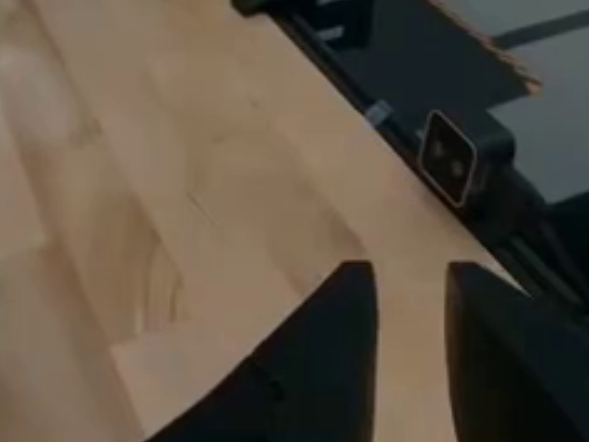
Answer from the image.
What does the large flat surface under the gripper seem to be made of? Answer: It seems to be made of wood.
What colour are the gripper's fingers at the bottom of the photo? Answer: The gripper's fingers are black.
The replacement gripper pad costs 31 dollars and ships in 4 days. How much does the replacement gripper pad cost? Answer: The replacement gripper pad costs 31 dollars.
Find the distance between pixel (23, 363) and the table at (258, 148). (in centimeters) Answer: 19.7 cm.
How far is pixel (423, 383) from pixel (6, 378)? (in centimeters) Answer: 19.2 cm.
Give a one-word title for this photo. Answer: Workbench
How much distance separates the camera from pixel (328, 320)? (in centimeters) Answer: 8.6 cm.
